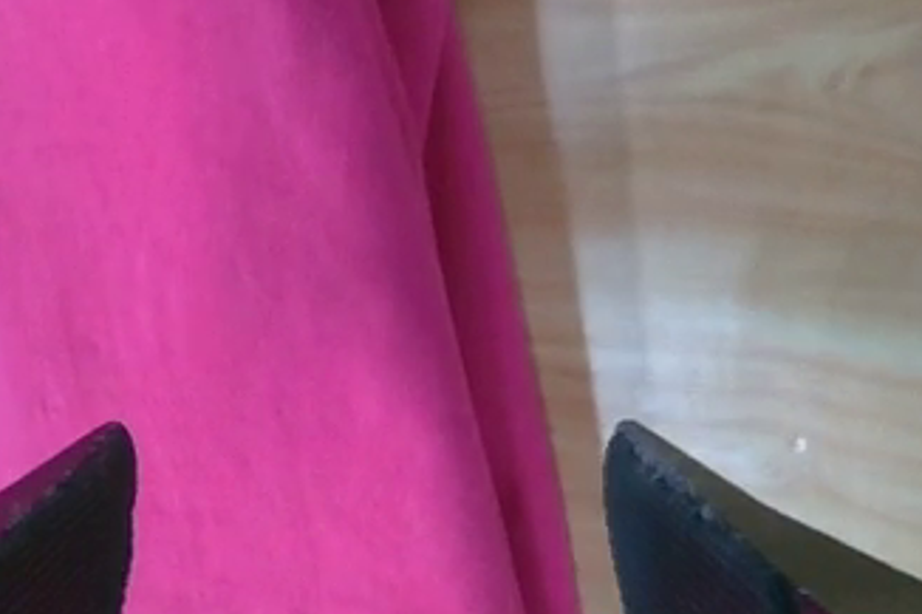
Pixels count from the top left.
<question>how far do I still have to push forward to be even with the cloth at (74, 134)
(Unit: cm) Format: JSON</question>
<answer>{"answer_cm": 6.1}</answer>
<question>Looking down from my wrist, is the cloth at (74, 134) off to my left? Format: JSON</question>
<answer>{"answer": true}</answer>
